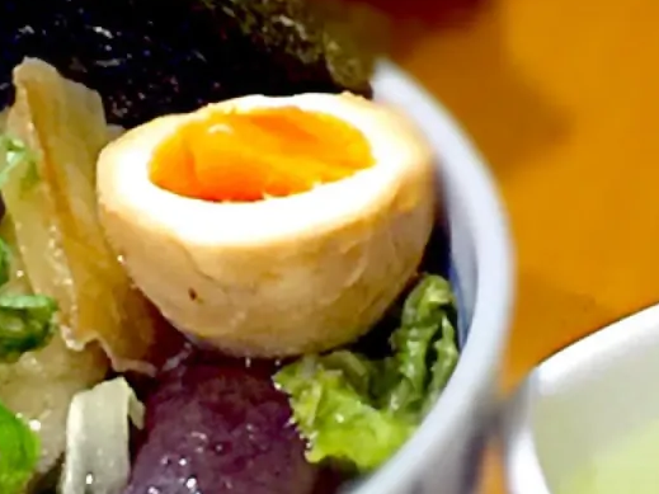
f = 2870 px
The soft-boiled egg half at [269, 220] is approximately 44 millimeters in width.
